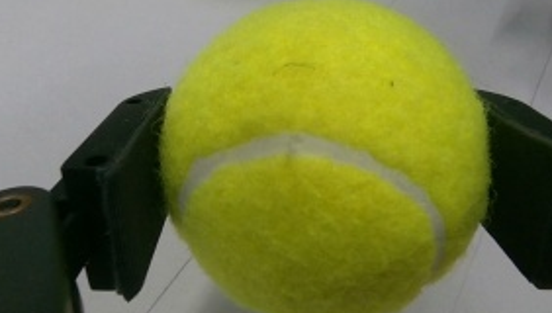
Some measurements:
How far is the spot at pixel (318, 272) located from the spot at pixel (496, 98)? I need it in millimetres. They're about 63 mm apart.
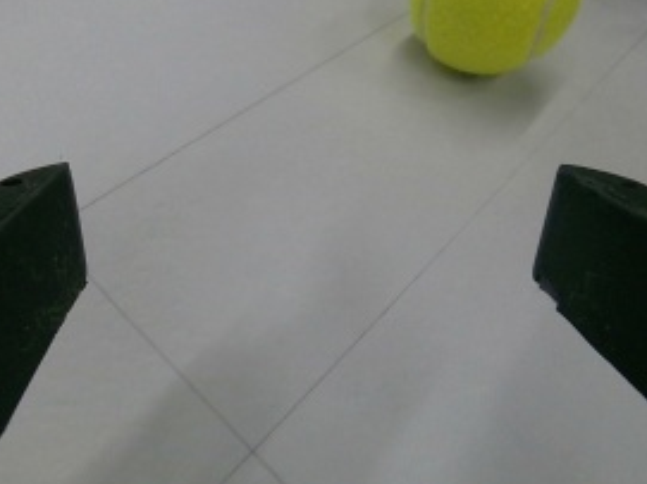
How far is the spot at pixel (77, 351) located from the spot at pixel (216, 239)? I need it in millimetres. They're about 52 mm apart.
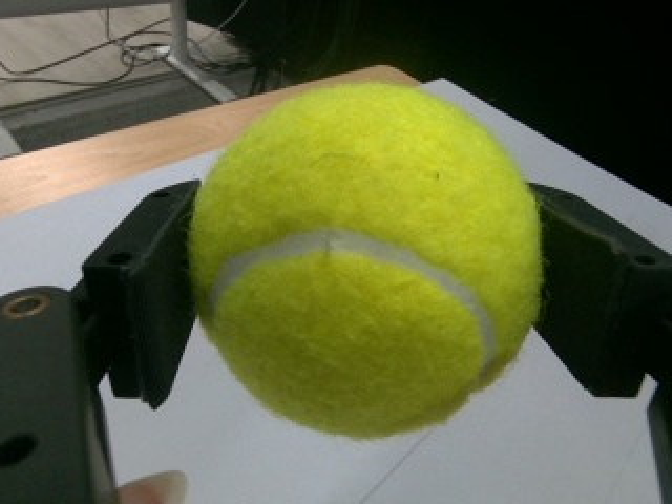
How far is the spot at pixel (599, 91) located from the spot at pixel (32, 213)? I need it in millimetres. They're about 1084 mm apart.
